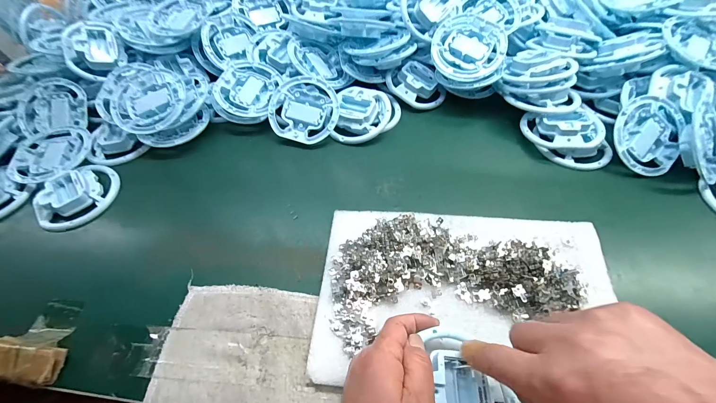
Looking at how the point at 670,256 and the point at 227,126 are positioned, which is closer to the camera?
the point at 670,256

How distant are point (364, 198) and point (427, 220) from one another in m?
0.088

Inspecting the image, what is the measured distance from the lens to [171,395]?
27.4 cm

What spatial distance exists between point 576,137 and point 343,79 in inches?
14.16

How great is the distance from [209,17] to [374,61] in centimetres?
28.5

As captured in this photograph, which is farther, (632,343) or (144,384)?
(144,384)

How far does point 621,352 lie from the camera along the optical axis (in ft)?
0.525

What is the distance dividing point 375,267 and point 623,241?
11.92 inches

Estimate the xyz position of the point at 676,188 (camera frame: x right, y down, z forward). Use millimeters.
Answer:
(424, -17, 402)

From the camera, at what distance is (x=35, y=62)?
0.523 m

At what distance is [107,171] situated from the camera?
0.436m

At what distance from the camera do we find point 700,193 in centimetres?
39.5

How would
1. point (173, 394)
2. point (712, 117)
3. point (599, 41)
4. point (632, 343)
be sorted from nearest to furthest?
point (632, 343)
point (173, 394)
point (712, 117)
point (599, 41)

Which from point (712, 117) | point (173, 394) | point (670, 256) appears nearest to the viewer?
point (173, 394)

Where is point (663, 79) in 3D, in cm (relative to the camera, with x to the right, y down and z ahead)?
(43.6, -17.4, 43.2)

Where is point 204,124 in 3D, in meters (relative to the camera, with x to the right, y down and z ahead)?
(-0.240, -0.120, 0.472)

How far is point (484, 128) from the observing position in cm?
48.3

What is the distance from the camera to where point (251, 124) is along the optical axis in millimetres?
474

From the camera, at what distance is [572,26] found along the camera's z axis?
1.591 feet

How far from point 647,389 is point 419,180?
0.979 feet

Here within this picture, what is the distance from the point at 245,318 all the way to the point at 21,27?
655 millimetres

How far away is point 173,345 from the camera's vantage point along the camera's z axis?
0.981 ft

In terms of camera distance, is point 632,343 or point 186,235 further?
point 186,235
